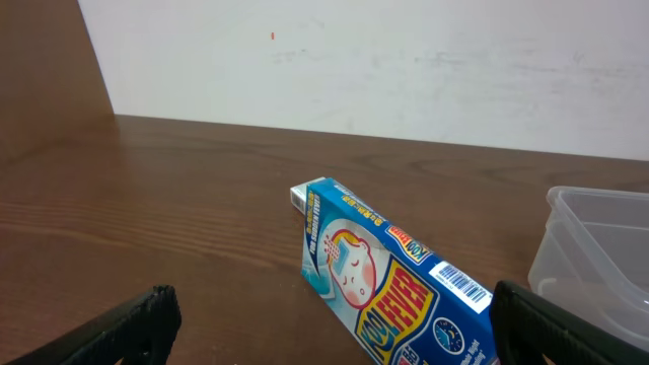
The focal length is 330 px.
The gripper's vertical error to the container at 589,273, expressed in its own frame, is 8.1 cm down.
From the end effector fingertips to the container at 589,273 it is 22.3 cm.
